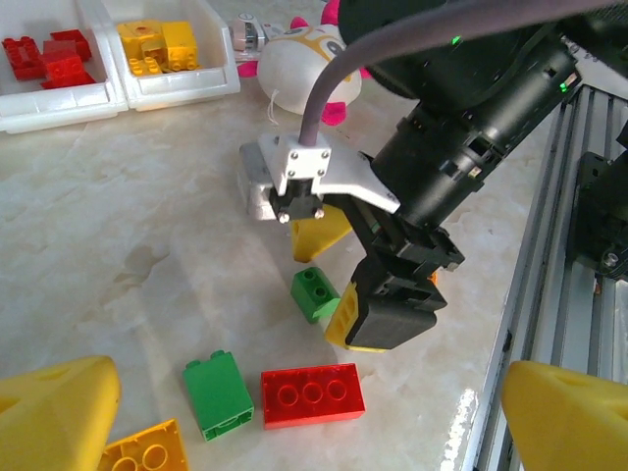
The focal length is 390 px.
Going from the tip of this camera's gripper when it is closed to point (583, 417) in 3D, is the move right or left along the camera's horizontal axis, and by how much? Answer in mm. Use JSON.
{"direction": "right", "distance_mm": 49}

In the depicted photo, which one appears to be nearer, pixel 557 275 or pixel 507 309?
pixel 507 309

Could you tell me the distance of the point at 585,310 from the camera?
348mm

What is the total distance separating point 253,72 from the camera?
44.0 centimetres

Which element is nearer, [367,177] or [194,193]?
[367,177]

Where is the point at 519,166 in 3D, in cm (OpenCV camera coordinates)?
(25.7, -8.8, 46.5)

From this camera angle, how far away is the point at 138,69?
396mm

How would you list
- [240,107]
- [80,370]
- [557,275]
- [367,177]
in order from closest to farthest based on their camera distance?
[80,370], [367,177], [557,275], [240,107]

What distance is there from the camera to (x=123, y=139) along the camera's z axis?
1.292 feet

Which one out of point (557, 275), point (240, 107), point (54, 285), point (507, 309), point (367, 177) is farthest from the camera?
point (240, 107)

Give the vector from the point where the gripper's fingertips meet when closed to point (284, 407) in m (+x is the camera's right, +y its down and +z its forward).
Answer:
(-0.015, 0.071, 0.146)

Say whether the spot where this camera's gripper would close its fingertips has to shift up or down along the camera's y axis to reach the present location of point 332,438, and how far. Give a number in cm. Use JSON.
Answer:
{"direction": "down", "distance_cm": 9.7}

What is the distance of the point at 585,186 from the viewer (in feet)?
1.44

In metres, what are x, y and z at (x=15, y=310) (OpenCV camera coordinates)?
(-0.208, 0.051, 0.272)

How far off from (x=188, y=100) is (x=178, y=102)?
1.5 centimetres

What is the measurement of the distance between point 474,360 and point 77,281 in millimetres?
313

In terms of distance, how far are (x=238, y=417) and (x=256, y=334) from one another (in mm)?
63

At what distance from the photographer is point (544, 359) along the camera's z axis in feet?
1.02

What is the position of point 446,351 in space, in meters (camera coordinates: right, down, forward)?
(0.109, 0.089, 0.301)

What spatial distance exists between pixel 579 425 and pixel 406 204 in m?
0.15

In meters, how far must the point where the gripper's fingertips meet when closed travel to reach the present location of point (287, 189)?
0.10

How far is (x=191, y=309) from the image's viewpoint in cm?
29.2

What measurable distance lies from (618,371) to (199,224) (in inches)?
14.67

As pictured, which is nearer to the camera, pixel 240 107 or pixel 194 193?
pixel 194 193

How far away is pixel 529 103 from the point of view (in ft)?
0.61

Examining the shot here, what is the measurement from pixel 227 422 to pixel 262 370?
0.05 metres

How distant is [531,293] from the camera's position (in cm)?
35.6
